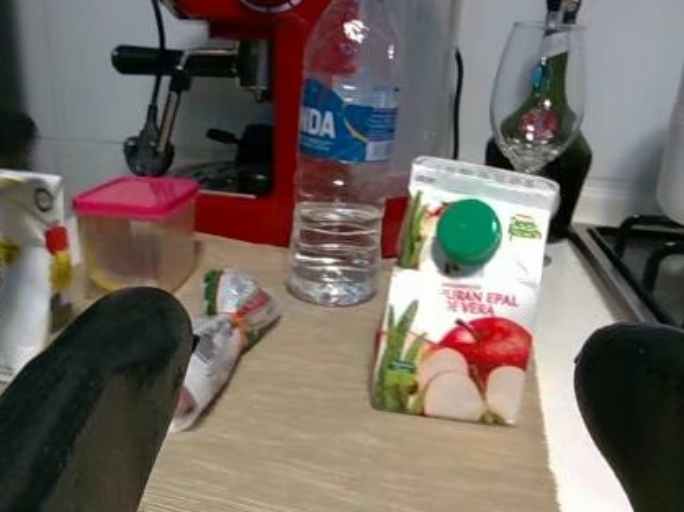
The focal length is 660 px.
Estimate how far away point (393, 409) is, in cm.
30.8
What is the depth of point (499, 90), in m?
0.574
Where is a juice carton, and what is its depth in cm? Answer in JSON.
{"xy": [460, 296], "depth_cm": 29.5}
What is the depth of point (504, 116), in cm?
57.3
